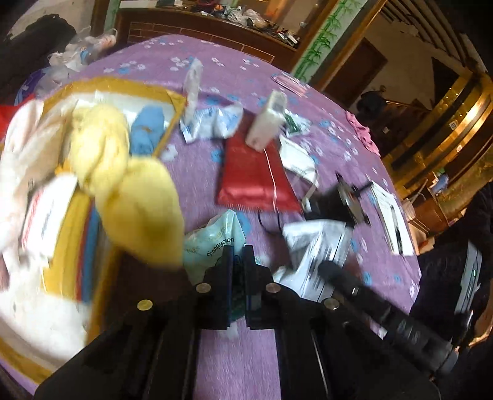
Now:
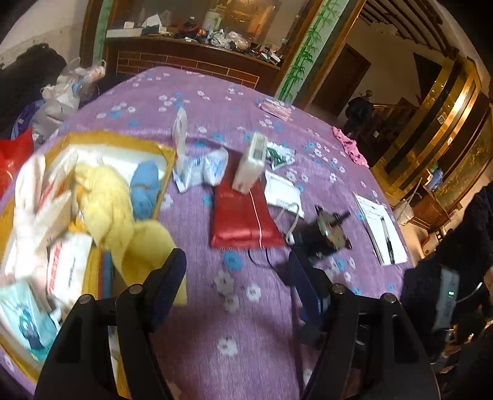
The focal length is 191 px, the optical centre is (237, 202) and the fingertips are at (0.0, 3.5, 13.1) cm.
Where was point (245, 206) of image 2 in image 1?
[258, 164]
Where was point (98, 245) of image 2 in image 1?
[82, 185]
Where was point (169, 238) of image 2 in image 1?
[170, 183]
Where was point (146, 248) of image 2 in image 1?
[140, 191]
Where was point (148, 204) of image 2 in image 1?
[149, 147]
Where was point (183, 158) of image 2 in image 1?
[194, 107]
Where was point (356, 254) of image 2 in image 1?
[367, 237]
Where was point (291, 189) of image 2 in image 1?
[306, 158]
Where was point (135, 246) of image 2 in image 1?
[126, 187]
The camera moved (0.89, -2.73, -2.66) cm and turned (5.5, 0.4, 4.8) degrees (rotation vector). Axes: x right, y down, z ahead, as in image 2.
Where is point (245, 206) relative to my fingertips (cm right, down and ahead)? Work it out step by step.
In image 1: (258, 164)
Lens distortion: small
Corrected for the turn = (258, 164) rotated by (-5.5, -0.4, -4.8) degrees = (254, 181)
Parallax in y = 181 - 206 = -25 px
Pixels from centre = 181 - 202 = -21 px
Depth = (focal length · move down - pixels from centre · move ahead) / parallax = (191 · (-2.73) - (-21) · (-2.66)) / (-25) = (-521.43 - 55.86) / (-25) = -577.29 / (-25) = 23.1 cm
Right of the camera = (x - centre x) · depth / focal length = (245 - 237) · 23.1 / 191 = 1.0 cm
Down from the camera = (y - centre y) · depth / focal length = (206 - 202) · 23.1 / 191 = 0.5 cm
Offset = (right, down, depth) - fingertips = (1.0, 0.5, 23.1) - (0.0, 3.5, 13.1) = (1.0, -3.0, 10.0) cm
If I closed now, would that point be between the fingertips? no
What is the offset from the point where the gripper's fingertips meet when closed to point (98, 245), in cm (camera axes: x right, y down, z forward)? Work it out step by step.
In image 1: (82, 185)
Lens distortion: too large to triangulate
Depth ≈ 11.8 cm
Right of the camera ≈ -11.0 cm
Down from the camera ≈ 3.4 cm
Offset = (right, down, depth) - fingertips = (-11.0, 3.4, 11.8) - (0.0, 3.5, 13.1) = (-11.0, -0.1, -1.3) cm
If I closed now, would that point be between the fingertips? no
